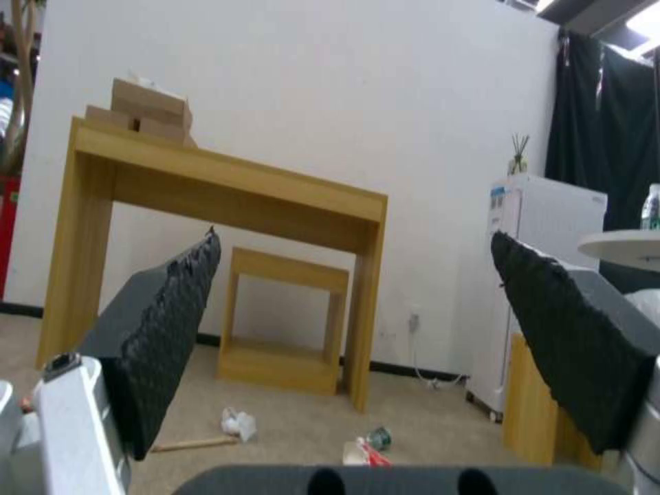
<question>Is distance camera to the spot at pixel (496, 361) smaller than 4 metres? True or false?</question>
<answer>True.</answer>
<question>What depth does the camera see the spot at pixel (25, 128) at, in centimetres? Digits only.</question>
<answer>204.7</answer>
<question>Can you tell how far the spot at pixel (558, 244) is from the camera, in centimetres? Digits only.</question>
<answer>173.3</answer>
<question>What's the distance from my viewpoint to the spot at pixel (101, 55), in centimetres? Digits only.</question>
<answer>185.6</answer>
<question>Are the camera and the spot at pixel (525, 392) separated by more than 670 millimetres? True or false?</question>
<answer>True.</answer>
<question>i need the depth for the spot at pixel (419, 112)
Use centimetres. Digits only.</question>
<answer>222.3</answer>
